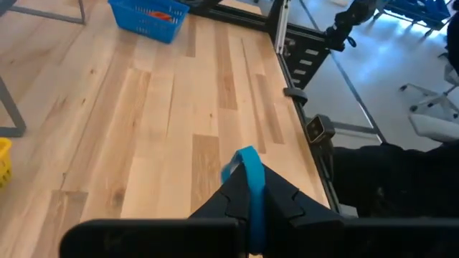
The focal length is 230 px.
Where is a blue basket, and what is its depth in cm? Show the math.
Pixel: (149, 16)
Endpoints: (115, 21), (183, 21)
Apparent size = 183 − 115 = 68 px
True size ≈ 15.1 cm
Distance = focal length × true size / apparent size = 230 × 15.1 / 68 = 51.1 cm
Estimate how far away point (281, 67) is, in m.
0.64
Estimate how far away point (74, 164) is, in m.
0.31
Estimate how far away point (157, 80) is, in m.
0.46
